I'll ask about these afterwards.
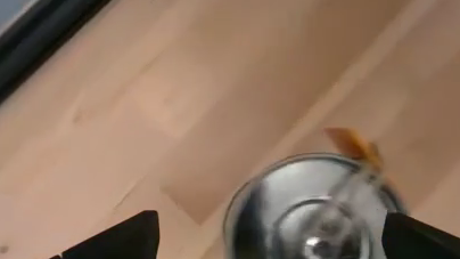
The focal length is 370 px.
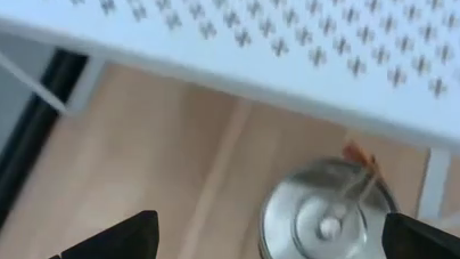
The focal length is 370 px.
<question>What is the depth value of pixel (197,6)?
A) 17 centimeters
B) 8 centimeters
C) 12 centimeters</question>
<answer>A)</answer>
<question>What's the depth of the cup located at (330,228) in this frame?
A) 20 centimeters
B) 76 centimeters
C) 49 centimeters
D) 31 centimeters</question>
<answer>A)</answer>
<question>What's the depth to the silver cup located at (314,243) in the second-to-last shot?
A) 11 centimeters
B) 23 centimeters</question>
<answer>B)</answer>
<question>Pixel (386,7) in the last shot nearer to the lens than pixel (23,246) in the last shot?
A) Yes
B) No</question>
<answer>A)</answer>
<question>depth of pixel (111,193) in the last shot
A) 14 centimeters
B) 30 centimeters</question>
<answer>B)</answer>
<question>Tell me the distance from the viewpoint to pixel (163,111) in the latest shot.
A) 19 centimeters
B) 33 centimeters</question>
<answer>B)</answer>
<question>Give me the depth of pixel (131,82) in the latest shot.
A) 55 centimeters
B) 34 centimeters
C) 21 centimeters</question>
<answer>B)</answer>
